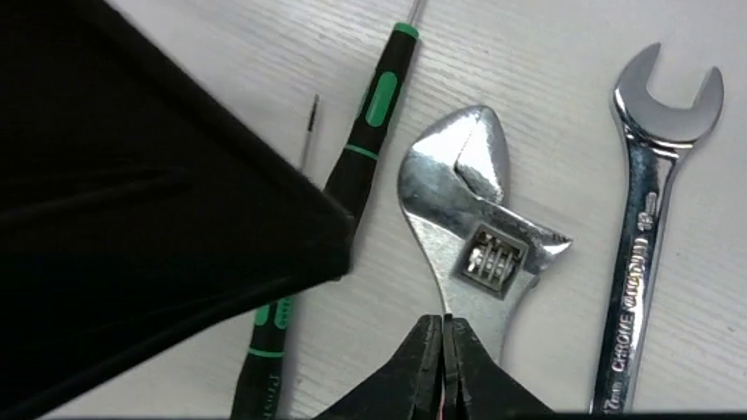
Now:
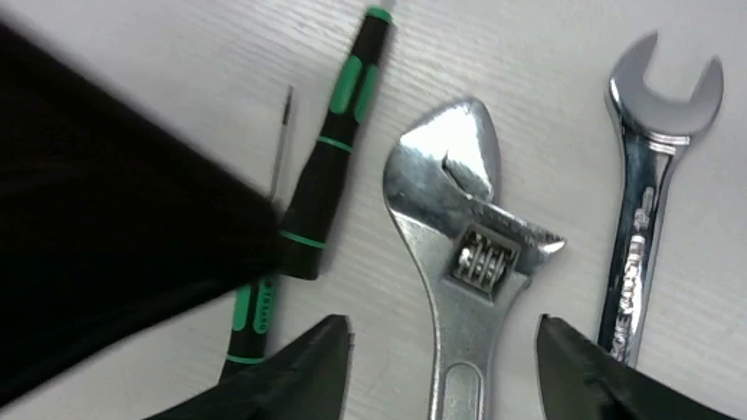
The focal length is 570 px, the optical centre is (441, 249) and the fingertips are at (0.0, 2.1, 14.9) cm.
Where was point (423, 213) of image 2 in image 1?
[435, 214]
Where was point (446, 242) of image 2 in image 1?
[458, 242]
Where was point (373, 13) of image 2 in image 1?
[400, 29]
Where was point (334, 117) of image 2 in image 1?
[365, 127]
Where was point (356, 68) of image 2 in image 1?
[391, 84]
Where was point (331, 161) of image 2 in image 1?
[358, 168]
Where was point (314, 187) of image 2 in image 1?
[341, 192]
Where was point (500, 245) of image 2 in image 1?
[508, 244]
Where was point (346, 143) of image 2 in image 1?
[373, 151]
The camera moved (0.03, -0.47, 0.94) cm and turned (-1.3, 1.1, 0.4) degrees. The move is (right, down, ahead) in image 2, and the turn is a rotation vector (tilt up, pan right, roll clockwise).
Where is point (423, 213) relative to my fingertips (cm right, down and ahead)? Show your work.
In image 1: (435, 214)
Lens distortion: small
Corrected for the turn = (435, 214) rotated by (1.3, -1.1, -0.4) degrees = (424, 201)
Disparity in y = 201 - 213 = -12 px
Pixels from centre = 201 - 249 = -48 px
Depth = (focal length × move down - pixels from centre × move ahead) / disparity = (570 × (-0.47) - (-48) × 0.94) / (-12) = (-267.9 - (-45.12)) / (-12) = -222.78 / (-12) = 18.6 cm
Right of the camera = (x - centre x) × depth / focal length = (423 - 441) × 18.6 / 570 = -0.6 cm
Down from the camera = (y - centre y) × depth / focal length = (213 - 249) × 18.6 / 570 = -1.2 cm
From the fingertips = (right, down, depth) - fingertips = (-0.6, -1.2, 18.6) - (0.0, 2.1, 14.9) = (-0.6, -3.3, 3.7) cm
Between the fingers? no
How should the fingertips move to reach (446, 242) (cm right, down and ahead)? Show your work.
In image 1: (458, 242)
Lens distortion: small
Corrected for the turn = (458, 242) rotated by (1.3, -1.1, -0.4) degrees = (447, 229)
Disparity in y = 229 - 242 = -13 px
Pixels from centre = 229 - 249 = -20 px
Depth = (focal length × move down - pixels from centre × move ahead) / disparity = (570 × (-0.47) - (-20) × 0.94) / (-13) = (-267.9 - (-18.8)) / (-13) = -249.1 / (-13) = 19.2 cm
Right of the camera = (x - centre x) × depth / focal length = (446 - 441) × 19.2 / 570 = 0.2 cm
Down from the camera = (y - centre y) × depth / focal length = (242 - 249) × 19.2 / 570 = -0.2 cm
From the fingertips = (right, down, depth) - fingertips = (0.2, -0.2, 19.2) - (0.0, 2.1, 14.9) = (0.2, -2.3, 4.3) cm
Between the fingers? no
